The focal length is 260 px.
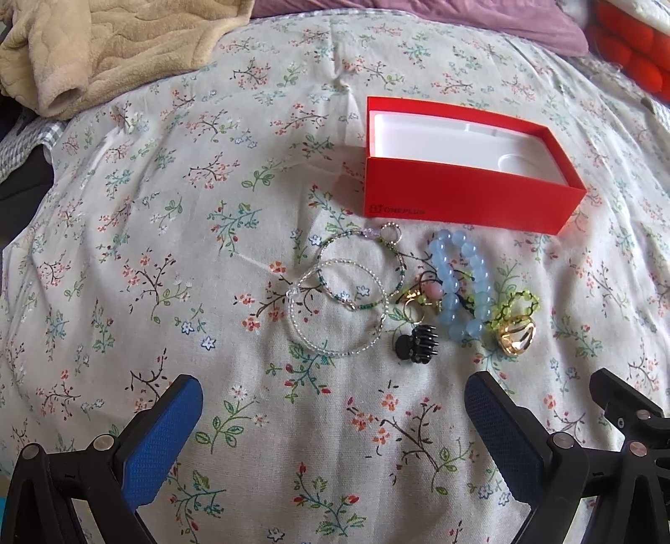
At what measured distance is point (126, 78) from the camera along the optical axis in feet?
1.157

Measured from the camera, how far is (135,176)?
29.9cm

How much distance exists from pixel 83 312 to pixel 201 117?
0.262 m

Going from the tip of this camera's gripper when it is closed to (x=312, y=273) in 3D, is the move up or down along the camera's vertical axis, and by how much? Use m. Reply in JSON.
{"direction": "up", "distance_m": 0.040}

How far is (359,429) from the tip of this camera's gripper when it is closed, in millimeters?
58

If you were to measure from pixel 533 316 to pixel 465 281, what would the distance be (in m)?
0.061

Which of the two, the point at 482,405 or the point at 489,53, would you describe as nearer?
the point at 482,405

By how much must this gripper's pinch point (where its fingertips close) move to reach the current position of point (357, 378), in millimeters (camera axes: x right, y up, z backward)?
(13, -23, -44)

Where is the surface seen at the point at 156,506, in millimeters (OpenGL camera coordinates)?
(-113, -142, -129)

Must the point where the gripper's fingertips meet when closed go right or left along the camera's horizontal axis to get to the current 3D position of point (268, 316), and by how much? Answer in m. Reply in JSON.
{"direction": "left", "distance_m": 0.044}

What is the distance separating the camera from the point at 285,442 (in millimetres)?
155

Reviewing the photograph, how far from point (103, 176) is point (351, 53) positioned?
1.239ft

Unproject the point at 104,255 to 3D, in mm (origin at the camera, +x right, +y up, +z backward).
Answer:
(-224, 25, -236)

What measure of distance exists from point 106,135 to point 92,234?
0.850ft

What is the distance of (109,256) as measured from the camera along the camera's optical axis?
23.5 centimetres

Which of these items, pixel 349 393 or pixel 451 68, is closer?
pixel 349 393

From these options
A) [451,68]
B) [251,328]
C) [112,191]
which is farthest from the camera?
[451,68]

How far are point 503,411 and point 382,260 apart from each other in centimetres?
15.2

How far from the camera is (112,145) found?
34.8cm

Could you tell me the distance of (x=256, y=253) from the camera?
8.63 inches

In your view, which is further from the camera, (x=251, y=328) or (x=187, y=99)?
(x=187, y=99)

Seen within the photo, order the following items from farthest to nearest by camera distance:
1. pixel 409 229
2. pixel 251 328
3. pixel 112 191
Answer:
pixel 112 191 → pixel 409 229 → pixel 251 328

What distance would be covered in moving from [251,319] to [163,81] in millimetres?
437

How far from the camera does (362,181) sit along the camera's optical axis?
25.6cm

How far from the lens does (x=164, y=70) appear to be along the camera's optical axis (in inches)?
13.60

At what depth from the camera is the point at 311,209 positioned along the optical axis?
9.08 inches

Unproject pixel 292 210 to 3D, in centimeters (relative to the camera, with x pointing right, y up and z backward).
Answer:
(-3.4, 5.5, -23.5)
